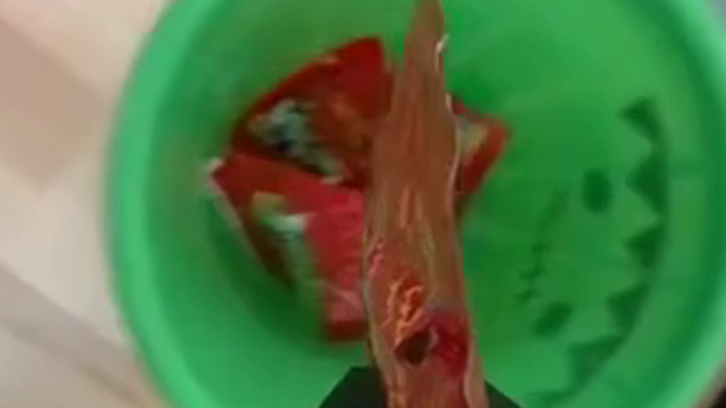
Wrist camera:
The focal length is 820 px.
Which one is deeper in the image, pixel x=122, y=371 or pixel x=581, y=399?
pixel x=122, y=371
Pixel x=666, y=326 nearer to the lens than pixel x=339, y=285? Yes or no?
Yes.
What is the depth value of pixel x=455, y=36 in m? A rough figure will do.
0.29
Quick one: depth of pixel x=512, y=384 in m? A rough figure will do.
0.26
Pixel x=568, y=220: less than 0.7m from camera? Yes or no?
Yes.
